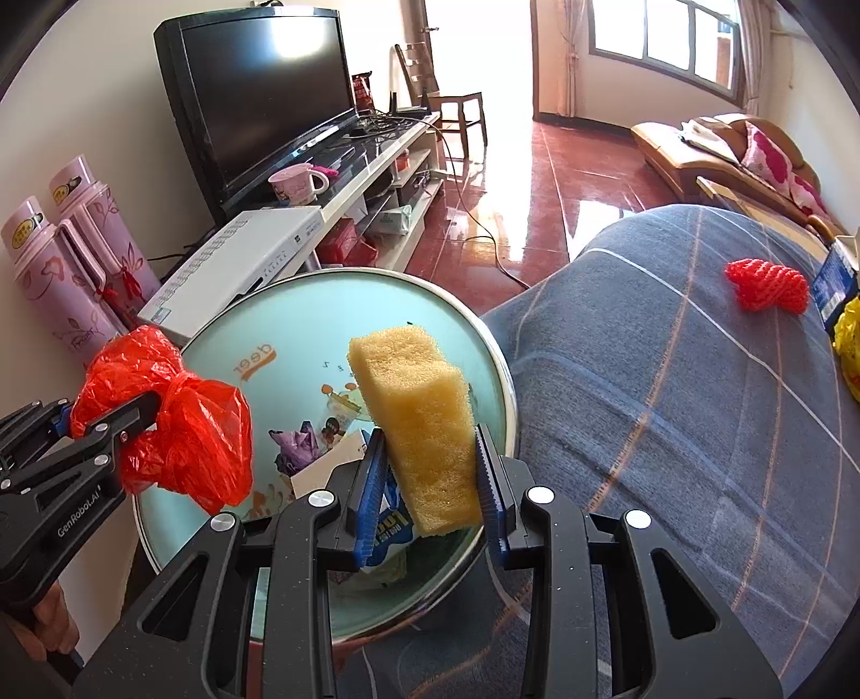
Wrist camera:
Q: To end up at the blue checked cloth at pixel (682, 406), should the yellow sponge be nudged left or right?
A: Right.
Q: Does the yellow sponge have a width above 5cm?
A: No.
